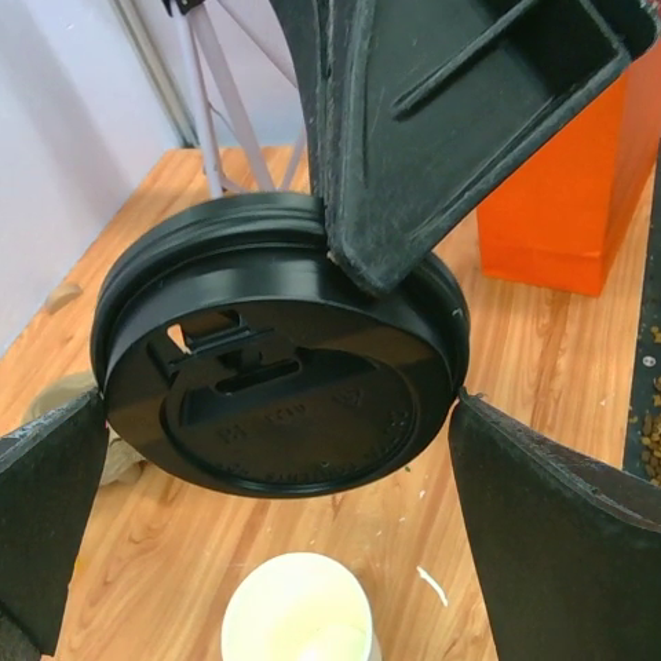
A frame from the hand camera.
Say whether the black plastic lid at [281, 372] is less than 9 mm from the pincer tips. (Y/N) N
